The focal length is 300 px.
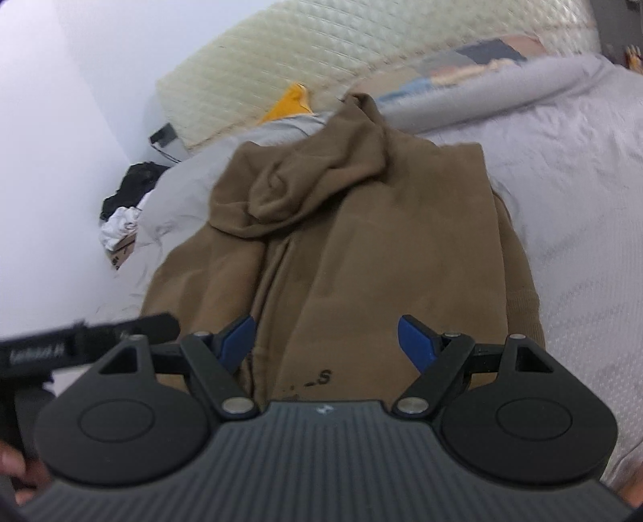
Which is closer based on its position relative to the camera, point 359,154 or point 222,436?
point 222,436

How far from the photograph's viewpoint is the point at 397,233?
316 millimetres

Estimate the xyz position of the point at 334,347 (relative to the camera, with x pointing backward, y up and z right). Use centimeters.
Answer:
(-24.2, -8.4, 0.7)

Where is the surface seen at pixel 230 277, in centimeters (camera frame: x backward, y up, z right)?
(-41.6, -4.3, -14.0)

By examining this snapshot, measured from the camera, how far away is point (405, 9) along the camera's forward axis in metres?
0.710

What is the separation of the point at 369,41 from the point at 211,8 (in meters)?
0.650

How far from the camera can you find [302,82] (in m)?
0.912

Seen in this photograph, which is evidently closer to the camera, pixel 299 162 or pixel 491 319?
pixel 491 319

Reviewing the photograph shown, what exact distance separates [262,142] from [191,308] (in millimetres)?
509

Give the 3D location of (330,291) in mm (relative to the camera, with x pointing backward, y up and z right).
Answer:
(-288, -43, 5)

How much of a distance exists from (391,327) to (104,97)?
1.701 m

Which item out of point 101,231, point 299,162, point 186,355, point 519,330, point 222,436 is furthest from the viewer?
point 101,231

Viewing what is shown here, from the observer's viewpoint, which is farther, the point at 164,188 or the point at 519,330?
the point at 164,188

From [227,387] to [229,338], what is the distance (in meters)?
0.037

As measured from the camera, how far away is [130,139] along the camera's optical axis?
48.43 inches

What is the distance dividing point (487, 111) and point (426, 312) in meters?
0.518

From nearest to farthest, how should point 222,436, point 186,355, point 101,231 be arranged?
1. point 222,436
2. point 186,355
3. point 101,231

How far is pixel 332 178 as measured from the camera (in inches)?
17.71

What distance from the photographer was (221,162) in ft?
2.576

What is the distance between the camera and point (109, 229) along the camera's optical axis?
3.373 ft

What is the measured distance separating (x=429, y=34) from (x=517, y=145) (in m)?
0.608

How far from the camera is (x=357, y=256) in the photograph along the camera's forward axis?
30.9 centimetres

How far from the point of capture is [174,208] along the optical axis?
80.7cm
